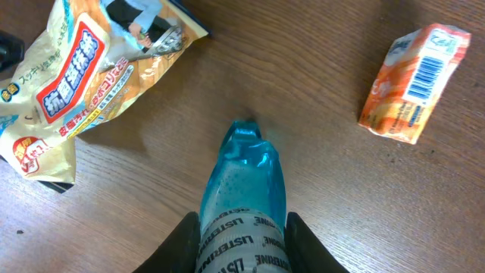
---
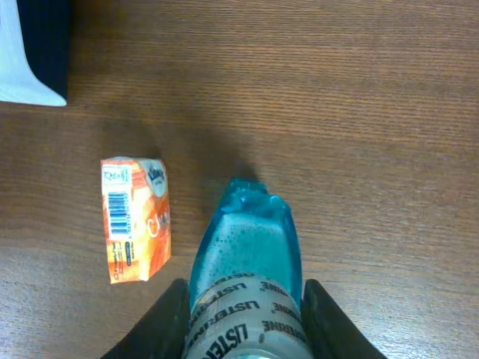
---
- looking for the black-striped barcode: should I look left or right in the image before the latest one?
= right
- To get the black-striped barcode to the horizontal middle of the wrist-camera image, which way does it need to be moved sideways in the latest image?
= right
